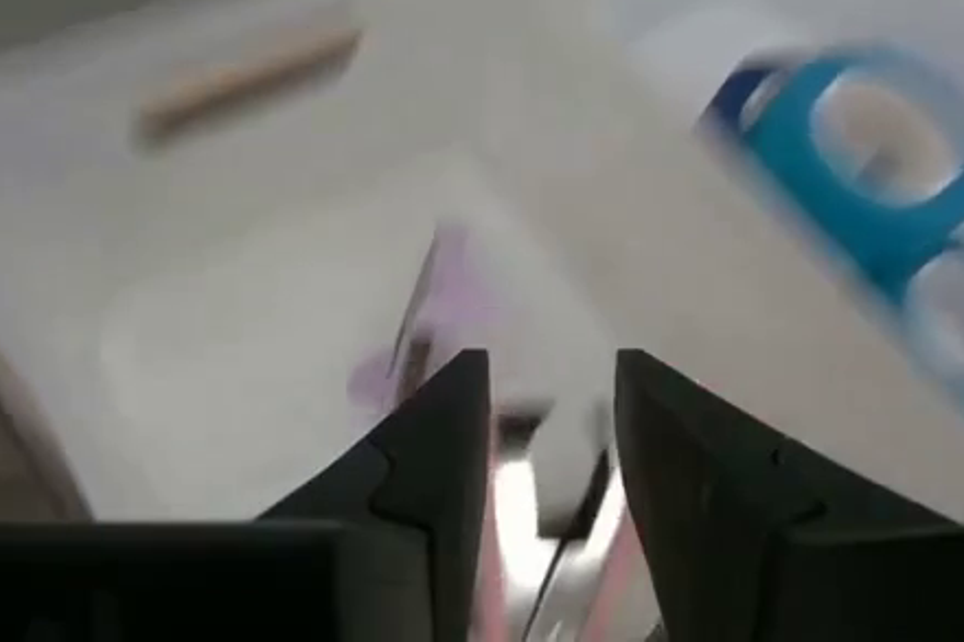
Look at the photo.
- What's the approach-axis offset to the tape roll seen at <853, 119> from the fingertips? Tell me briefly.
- 0.104 m or so.
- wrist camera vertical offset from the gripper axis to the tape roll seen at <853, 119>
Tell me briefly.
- Move 0.023 m up.
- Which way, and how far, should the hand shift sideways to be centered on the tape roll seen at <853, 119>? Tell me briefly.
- Estimate: 0.092 m right.
